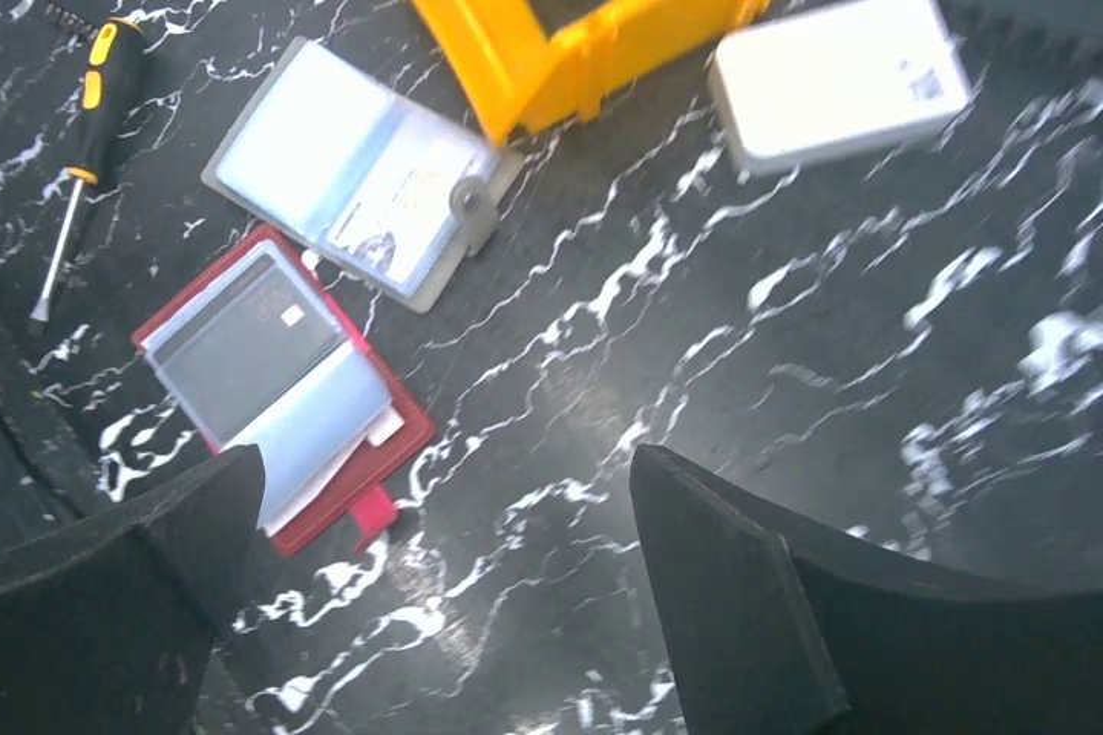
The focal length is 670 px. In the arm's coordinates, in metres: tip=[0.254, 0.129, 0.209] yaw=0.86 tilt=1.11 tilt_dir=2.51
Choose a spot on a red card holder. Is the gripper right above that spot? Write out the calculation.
Red card holder: pixel (351, 493)
Where the gripper would land: (498, 497)
Gap right in the image ≈ -0.075 m
Gap up in the image ≈ 0.003 m
Image right, in the arm's axes = (cos(yaw), sin(yaw)) = (cos(0.86), sin(0.86)) = (0.652, 0.758)
Image up, in the arm's axes = (-sin(yaw), cos(yaw)) = (-0.758, 0.652)
Move = gap right × image right + gap up × image up = -0.075 × (0.652, 0.758) + 0.003 × (-0.758, 0.652) = (-0.051, -0.055) m
New position = tip + move = (0.254, 0.129) + (-0.051, -0.055) = (0.203, 0.074) m
Distance to move = √((-0.051)² + (-0.055)²) = 0.075 m
Lined up (within 0.02 m)? 0.075 ≥ 0.02, so no
